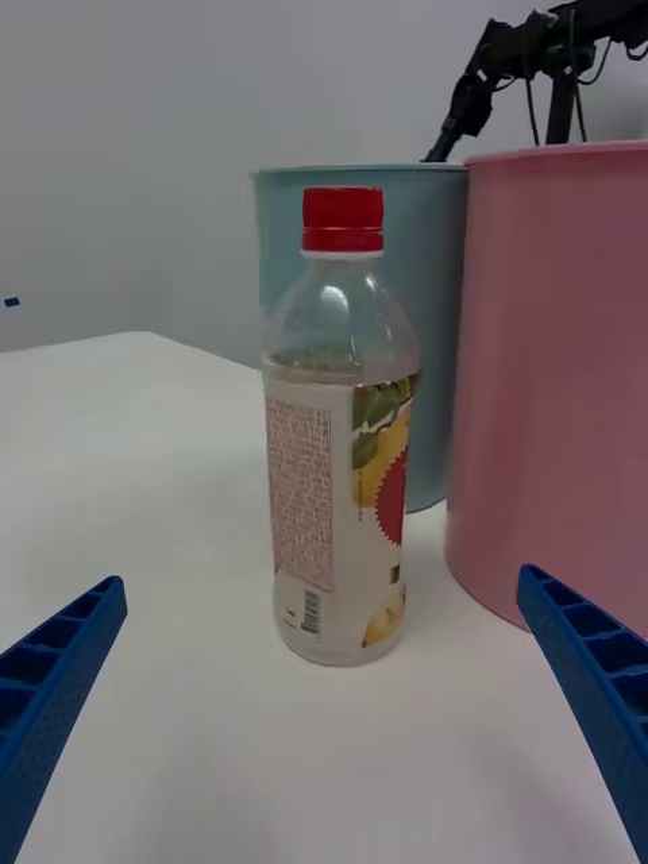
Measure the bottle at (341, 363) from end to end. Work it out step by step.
Physical span: about 20.5 cm
Edge pixels: (341, 188), (341, 664)
Span in the image = 664 - 188 = 476 px
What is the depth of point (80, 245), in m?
1.28
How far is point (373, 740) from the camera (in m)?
0.22
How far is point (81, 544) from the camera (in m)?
0.34
